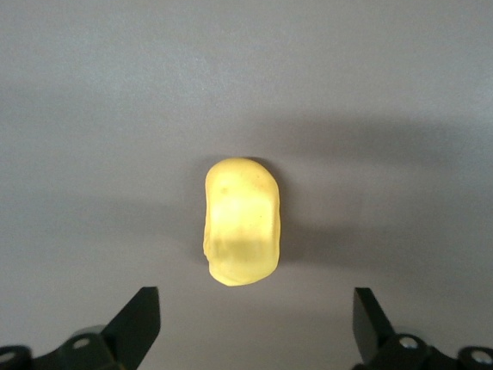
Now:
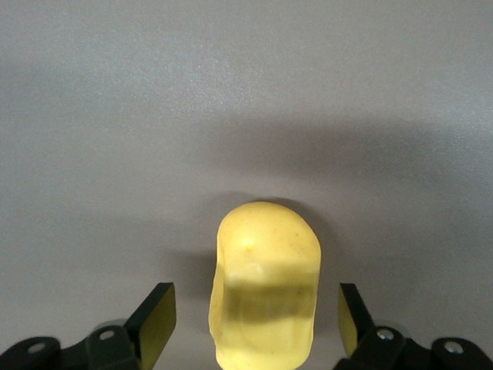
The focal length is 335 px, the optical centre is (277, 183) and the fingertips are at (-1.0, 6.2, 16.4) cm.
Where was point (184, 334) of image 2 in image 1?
[184, 265]
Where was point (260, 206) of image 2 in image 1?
[233, 159]
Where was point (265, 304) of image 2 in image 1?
[239, 227]
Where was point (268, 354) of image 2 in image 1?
[244, 262]
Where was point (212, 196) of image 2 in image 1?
[200, 159]
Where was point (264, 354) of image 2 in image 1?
[241, 262]
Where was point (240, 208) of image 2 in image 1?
[220, 162]
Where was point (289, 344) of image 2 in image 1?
[258, 253]
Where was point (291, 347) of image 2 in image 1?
[260, 255]
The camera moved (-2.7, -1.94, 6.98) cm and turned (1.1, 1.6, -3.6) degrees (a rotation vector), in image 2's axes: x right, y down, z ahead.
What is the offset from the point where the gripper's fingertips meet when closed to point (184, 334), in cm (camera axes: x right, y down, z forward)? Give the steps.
Same point in image 1: (184, 265)
Lens distortion: small
Without the rotation = (184, 265) rotated by (-1.1, -1.6, 3.6) degrees = (168, 266)
Disparity in y = 266 - 334 = -68 px
Pixels from centre = 266 - 183 = 83 px
Depth = (focal length * move down - pixels from centre * move ahead) / disparity = (335 * (-1.94) - 83 * 6.98) / (-68) = (-649.9 - 579.34) / (-68) = -1229.24 / (-68) = 18.1 cm
Right of the camera = (x - centre x) * depth / focal length = (184 - 277) * 18.1 / 335 = -5.0 cm
Down from the camera = (y - centre y) * depth / focal length = (334 - 183) * 18.1 / 335 = 8.2 cm
Offset = (right, down, depth) - fingertips = (-5.0, 8.2, 18.1) - (-1.0, 6.2, 16.4) = (-4.0, 2.0, 1.7) cm
Between the fingers? no
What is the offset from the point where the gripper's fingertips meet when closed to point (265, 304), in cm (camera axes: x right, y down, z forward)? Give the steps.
Same point in image 1: (239, 227)
Lens distortion: small
Without the rotation = (239, 227) rotated by (-1.1, -1.6, 3.6) degrees = (226, 231)
Disparity in y = 231 - 304 = -73 px
Pixels from centre = 231 - 183 = 48 px
Depth = (focal length * move down - pixels from centre * move ahead) / disparity = (335 * (-1.94) - 48 * 6.98) / (-73) = (-649.9 - 335.04) / (-73) = -984.94 / (-73) = 13.5 cm
Right of the camera = (x - centre x) * depth / focal length = (265 - 277) * 13.5 / 335 = -0.5 cm
Down from the camera = (y - centre y) * depth / focal length = (304 - 183) * 13.5 / 335 = 4.9 cm
Offset = (right, down, depth) - fingertips = (-0.5, 4.9, 13.5) - (-1.0, 6.2, 16.4) = (0.5, -1.3, -2.9) cm
Between the fingers? maybe
